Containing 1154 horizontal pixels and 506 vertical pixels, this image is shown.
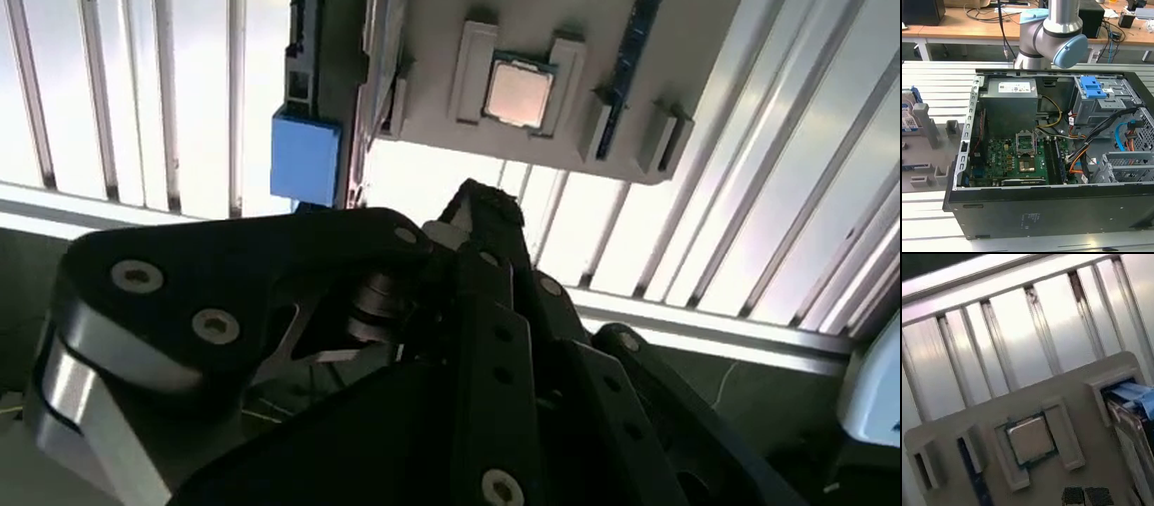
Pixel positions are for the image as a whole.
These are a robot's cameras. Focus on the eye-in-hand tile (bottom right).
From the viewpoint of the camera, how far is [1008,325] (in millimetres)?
343

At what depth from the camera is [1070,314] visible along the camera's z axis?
340 mm

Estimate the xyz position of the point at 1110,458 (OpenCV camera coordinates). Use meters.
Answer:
(0.069, 0.065, 0.331)

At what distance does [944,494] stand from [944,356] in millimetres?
116

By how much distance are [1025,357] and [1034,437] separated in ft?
0.224

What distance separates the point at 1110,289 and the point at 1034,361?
0.298 feet

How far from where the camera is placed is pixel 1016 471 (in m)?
0.330

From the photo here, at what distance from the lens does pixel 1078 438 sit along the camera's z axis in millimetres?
332

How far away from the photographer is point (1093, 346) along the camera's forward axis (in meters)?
0.340

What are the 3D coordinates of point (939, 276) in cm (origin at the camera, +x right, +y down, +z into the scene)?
(-7.6, -9.0, 34.5)

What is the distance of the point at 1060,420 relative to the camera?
327 millimetres

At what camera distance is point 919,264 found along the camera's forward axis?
1198 mm

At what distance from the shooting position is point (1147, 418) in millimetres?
183

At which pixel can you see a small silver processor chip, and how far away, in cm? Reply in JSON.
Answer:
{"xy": [1031, 440], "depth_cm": 32.8}

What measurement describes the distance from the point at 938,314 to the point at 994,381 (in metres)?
0.076
